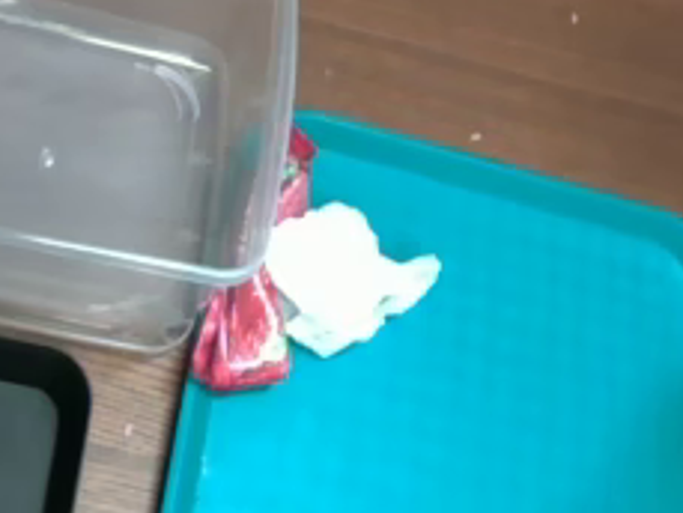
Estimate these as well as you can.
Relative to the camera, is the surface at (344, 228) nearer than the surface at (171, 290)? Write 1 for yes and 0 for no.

0

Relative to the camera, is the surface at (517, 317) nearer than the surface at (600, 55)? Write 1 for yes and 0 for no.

1

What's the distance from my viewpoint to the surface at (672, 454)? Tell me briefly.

Approximately 56.5 centimetres.

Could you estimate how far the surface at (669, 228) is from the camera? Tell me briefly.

About 61.2 centimetres from the camera.

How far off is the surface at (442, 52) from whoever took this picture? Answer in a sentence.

It's roughly 62.4 centimetres from the lens.

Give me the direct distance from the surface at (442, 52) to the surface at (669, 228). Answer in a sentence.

It comes to 16.7 centimetres.

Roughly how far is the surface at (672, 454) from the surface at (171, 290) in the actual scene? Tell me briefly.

Just about 30.2 centimetres.

